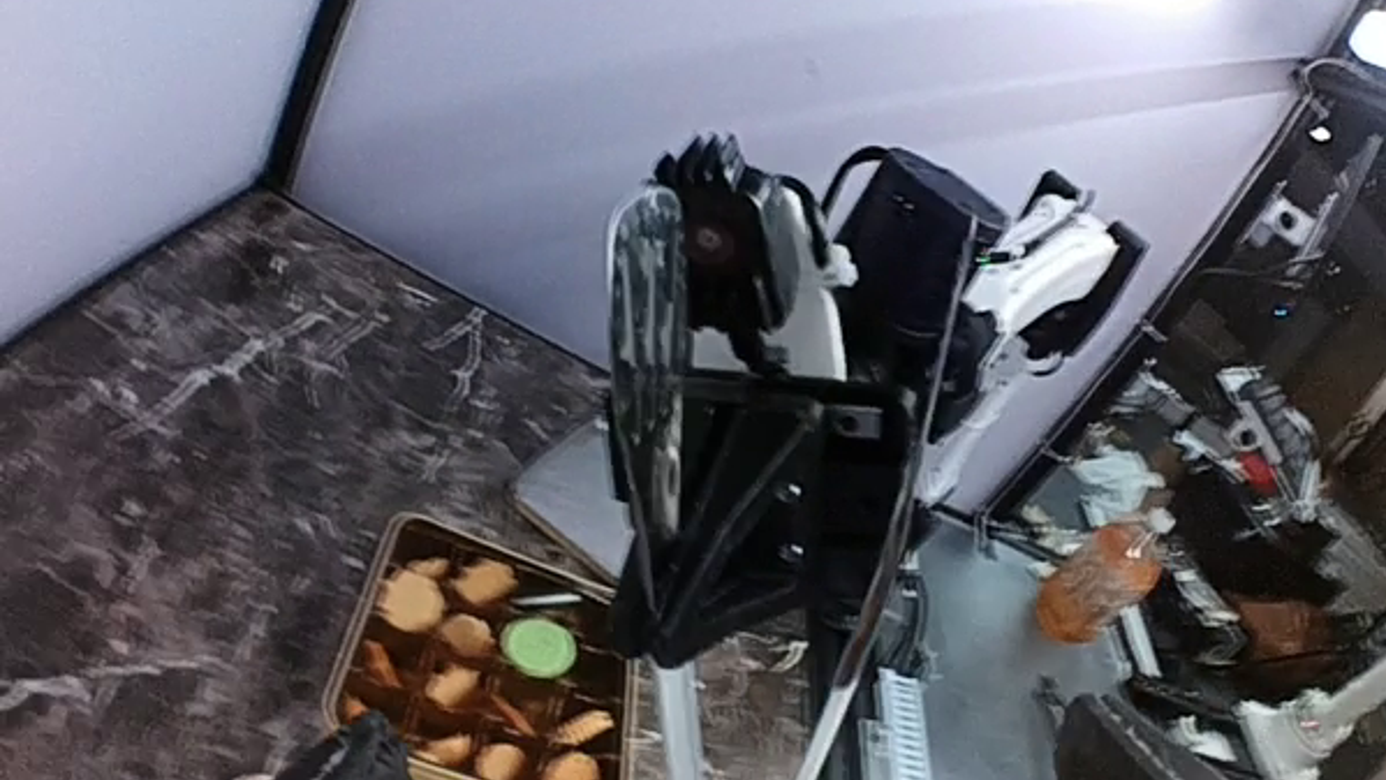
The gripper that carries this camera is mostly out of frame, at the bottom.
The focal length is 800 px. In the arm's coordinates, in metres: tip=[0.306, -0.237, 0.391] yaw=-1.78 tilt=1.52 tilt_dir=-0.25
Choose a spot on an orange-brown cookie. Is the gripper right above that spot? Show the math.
Orange-brown cookie: at (487, 579)
Spot straight below the gripper: below the image
Gap right in the image ≈ 0.003 m
Gap up in the image ≈ 0.306 m
Image right, in the arm's axes = (cos(yaw), sin(yaw)) = (cos(-1.78), sin(-1.78)) = (-0.208, -0.978)
Image up, in the arm's axes = (-sin(yaw), cos(yaw)) = (0.978, -0.208)
Move = gap right * image right + gap up * image up = 0.003 * (-0.208, -0.978) + 0.306 * (0.978, -0.208) = (0.299, -0.067) m
Target = tip + move = (0.306, -0.237) + (0.299, -0.067) = (0.605, -0.304) m
Distance to move = sqrt(0.299^2 + (-0.067)^2) = 0.306 m
Lined up (within 0.02 m)? 0.306 >= 0.02, so no
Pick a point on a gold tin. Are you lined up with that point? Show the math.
Gold tin: at (605, 681)
Spot straight below the gripper: below the image
Gap right in the image ≈ 0.096 m
Gap up in the image ≈ 0.266 m
Image right, in the arm's axes = (cos(yaw), sin(yaw)) = (cos(-1.78), sin(-1.78)) = (-0.208, -0.978)
Image up, in the arm's axes = (-sin(yaw), cos(yaw)) = (0.978, -0.208)
Move = gap right * image right + gap up * image up = 0.096 * (-0.208, -0.978) + 0.266 * (0.978, -0.208) = (0.240, -0.149) m
Target = tip + move = (0.306, -0.237) + (0.240, -0.149) = (0.546, -0.386) m
Distance to move = sqrt(0.240^2 + (-0.149)^2) = 0.282 m
Lined up (within 0.02 m)? 0.282 >= 0.02, so no
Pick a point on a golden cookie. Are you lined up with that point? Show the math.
Golden cookie: at (413, 602)
Spot straight below the gripper: below the image
Gap right in the image ≈ -0.036 m
Gap up in the image ≈ 0.267 m
Image right, in the arm's axes = (cos(yaw), sin(yaw)) = (cos(-1.78), sin(-1.78)) = (-0.208, -0.978)
Image up, in the arm's axes = (-sin(yaw), cos(yaw)) = (0.978, -0.208)
Move = gap right * image right + gap up * image up = -0.036 * (-0.208, -0.978) + 0.267 * (0.978, -0.208) = (0.269, -0.020) m
Target = tip + move = (0.306, -0.237) + (0.269, -0.020) = (0.575, -0.257) m
Distance to move = sqrt(0.269^2 + (-0.020)^2) = 0.270 m
Lined up (within 0.02 m)? 0.270 >= 0.02, so no
